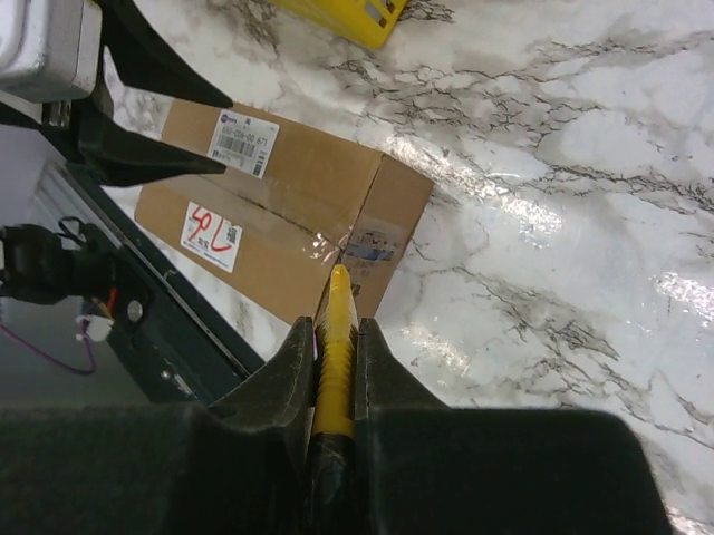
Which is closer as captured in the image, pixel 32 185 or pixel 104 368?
pixel 104 368

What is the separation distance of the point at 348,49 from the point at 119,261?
41.9 centimetres

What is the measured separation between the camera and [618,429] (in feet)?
0.109

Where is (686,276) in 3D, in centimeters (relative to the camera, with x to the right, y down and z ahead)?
(21.6, 0.5, 28.7)

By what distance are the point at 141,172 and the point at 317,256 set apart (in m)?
0.134

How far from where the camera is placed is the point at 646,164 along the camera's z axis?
30.3 centimetres

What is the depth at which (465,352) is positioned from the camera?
35.9 centimetres

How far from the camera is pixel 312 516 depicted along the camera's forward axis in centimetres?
7.9

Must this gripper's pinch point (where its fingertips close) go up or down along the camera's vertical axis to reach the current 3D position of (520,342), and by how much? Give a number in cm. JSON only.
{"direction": "down", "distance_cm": 3.7}

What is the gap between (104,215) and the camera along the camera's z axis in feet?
2.131

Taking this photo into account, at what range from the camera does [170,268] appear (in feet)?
1.839

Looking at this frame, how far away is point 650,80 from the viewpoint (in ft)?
0.999

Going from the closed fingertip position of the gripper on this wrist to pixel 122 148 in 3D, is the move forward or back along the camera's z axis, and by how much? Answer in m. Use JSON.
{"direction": "forward", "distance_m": 0.095}

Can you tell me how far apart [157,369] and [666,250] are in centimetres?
55.3

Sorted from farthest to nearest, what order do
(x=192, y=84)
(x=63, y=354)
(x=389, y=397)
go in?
1. (x=63, y=354)
2. (x=192, y=84)
3. (x=389, y=397)

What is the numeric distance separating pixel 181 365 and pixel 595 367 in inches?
17.73

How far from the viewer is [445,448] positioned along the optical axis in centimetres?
3.3

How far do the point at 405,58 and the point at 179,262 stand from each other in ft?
1.182

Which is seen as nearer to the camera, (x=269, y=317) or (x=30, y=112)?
(x=30, y=112)

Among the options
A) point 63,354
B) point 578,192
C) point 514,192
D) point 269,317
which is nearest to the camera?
point 578,192

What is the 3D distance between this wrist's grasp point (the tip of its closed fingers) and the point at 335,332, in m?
0.021

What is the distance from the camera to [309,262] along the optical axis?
32.5 cm

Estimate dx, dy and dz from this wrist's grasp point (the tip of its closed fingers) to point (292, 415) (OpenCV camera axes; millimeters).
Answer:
(-5, 5, -75)

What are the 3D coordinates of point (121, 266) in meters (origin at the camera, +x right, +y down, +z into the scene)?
(-0.332, -0.004, 0.604)

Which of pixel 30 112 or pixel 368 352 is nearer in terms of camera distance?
pixel 368 352

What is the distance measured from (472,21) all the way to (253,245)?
0.878ft

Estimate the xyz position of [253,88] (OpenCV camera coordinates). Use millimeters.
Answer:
(-123, -210, 504)
